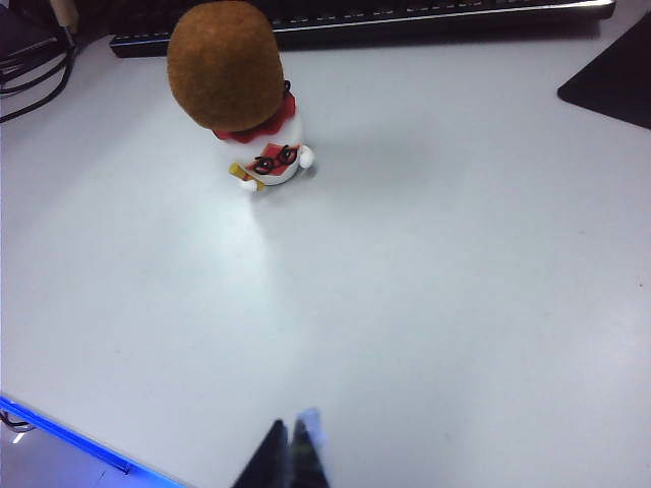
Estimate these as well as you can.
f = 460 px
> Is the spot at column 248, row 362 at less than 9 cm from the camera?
no
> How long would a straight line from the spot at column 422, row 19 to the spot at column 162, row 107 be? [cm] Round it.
22 cm
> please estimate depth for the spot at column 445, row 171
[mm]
271 mm
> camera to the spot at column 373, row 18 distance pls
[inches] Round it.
14 in
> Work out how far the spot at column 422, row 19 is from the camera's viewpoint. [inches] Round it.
14 in
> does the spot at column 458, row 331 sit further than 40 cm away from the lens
no
